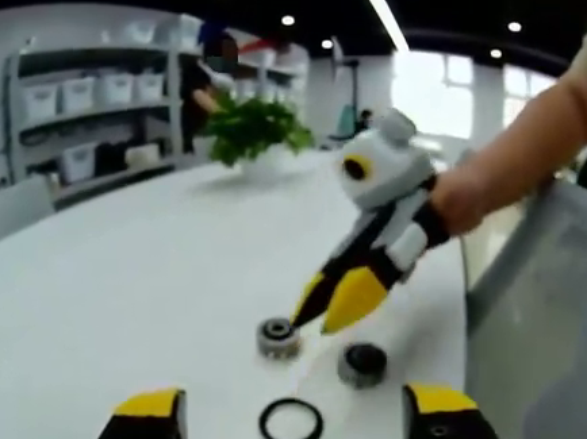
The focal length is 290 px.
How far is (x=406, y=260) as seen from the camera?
0.187 meters

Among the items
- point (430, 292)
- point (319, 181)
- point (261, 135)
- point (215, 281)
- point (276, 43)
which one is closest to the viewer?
point (430, 292)

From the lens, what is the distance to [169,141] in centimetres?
280.4

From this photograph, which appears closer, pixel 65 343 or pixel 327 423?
pixel 327 423

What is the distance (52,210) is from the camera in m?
0.859

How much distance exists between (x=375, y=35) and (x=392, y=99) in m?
1.286

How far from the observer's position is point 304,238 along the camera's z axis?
49.4 cm

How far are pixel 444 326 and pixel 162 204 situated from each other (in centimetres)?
74.2

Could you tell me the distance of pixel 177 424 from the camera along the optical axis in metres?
0.073

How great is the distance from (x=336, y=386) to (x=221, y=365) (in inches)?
4.10

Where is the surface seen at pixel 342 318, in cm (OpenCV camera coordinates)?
(3.3, 6.4, 17.9)

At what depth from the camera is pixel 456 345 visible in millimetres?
237

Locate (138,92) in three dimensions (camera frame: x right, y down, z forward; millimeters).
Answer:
(-1233, -1075, 1937)

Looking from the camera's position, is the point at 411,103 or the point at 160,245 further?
the point at 411,103

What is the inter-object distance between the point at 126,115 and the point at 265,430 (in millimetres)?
2889

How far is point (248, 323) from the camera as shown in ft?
0.934

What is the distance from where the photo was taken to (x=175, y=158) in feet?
7.379

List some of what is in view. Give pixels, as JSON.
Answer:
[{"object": "ring", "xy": [291, 424]}]
